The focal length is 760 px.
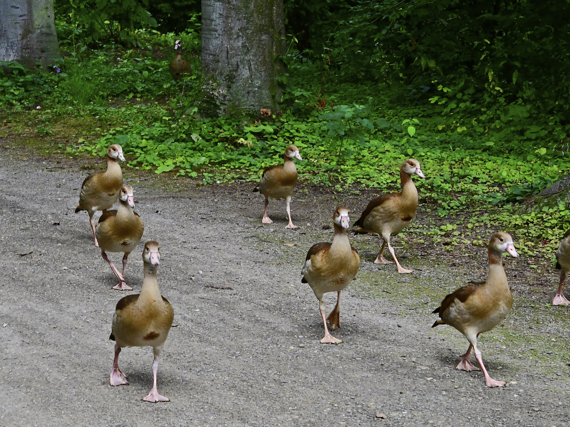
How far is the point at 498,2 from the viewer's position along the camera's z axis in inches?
570

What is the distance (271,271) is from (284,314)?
115cm

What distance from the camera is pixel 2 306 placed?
6670 millimetres

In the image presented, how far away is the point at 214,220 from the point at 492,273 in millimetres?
4874

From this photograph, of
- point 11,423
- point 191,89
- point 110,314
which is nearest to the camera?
point 11,423

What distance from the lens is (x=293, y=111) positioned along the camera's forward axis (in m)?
13.6

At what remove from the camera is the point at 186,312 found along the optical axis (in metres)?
6.68

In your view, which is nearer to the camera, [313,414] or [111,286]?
[313,414]

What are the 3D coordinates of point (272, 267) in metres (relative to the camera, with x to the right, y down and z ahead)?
(-0.13, 0.57, 7.93)

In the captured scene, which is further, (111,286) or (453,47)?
(453,47)

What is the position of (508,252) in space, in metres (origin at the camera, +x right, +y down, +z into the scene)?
(1.62, 0.29, 5.46)

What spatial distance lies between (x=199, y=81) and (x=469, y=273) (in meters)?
7.13

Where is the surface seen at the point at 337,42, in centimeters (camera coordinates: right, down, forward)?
(120, -391, 1730)

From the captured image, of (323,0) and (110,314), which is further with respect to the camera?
(323,0)

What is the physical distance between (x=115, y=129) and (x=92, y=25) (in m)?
7.40

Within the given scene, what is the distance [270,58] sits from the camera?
12.8 m

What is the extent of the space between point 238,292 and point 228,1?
6.58 metres

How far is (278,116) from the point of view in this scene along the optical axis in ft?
43.2

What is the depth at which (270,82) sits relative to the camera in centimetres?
1293

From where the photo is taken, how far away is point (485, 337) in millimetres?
6237

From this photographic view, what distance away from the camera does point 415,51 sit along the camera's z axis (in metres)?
15.7

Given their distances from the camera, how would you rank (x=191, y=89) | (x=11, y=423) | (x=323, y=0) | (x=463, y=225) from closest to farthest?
(x=11, y=423)
(x=463, y=225)
(x=191, y=89)
(x=323, y=0)

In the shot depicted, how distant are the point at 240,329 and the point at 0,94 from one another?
1175 centimetres
